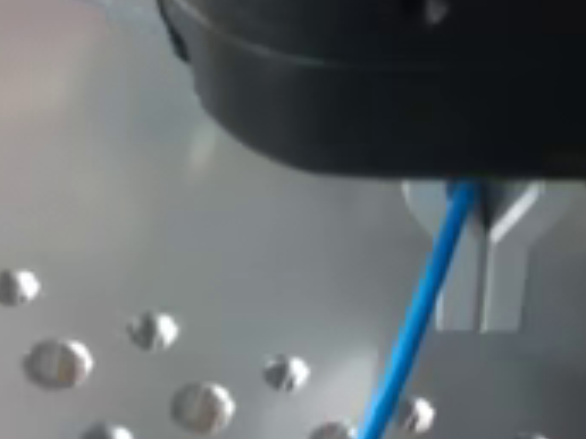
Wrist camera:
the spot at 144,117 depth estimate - 7 in
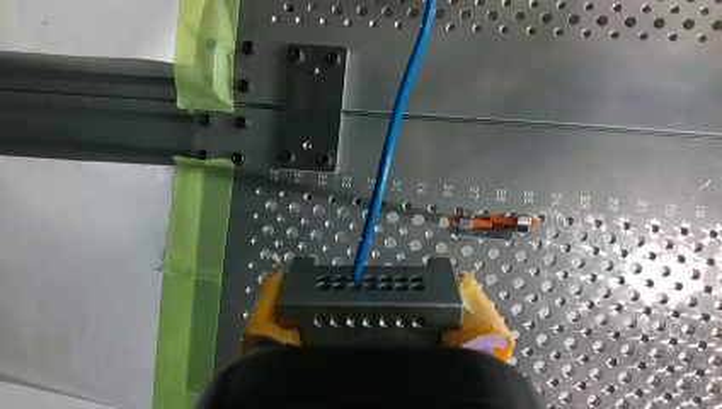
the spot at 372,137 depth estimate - 16 in
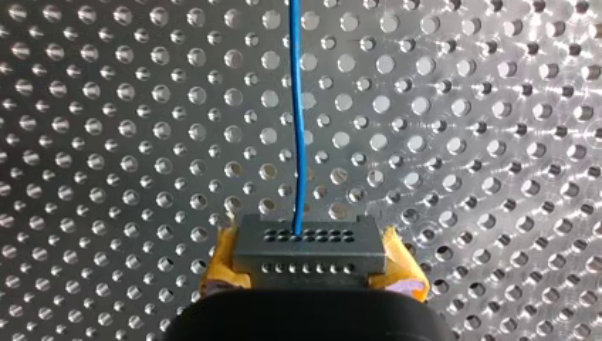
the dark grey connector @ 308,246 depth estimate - 5 in
